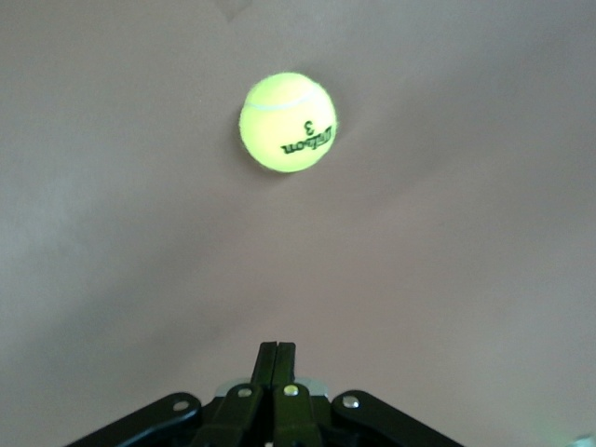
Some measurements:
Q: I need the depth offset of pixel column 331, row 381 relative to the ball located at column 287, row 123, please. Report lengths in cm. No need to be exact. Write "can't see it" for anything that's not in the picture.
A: Pixel column 331, row 381 sits 14 cm further back.
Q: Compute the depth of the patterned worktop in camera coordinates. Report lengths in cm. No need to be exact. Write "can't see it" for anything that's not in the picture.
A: can't see it
